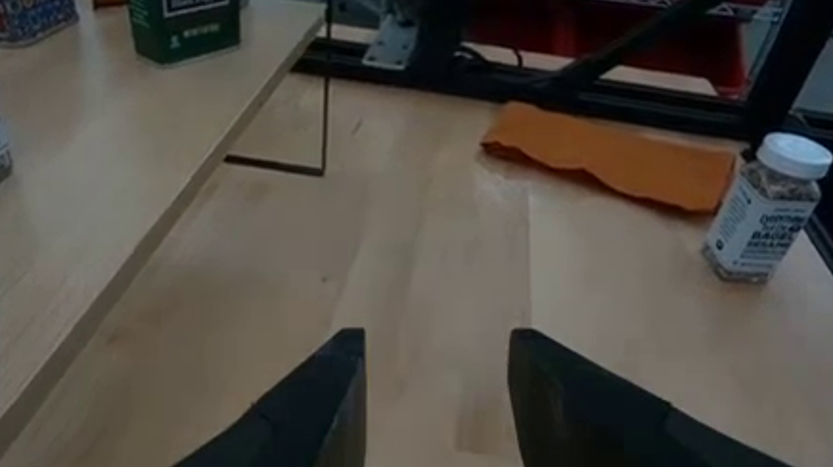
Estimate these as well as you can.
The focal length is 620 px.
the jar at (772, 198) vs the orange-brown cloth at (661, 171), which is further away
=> orange-brown cloth
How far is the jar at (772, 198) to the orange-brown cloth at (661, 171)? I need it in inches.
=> 6.6
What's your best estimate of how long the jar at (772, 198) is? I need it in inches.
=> 4.6
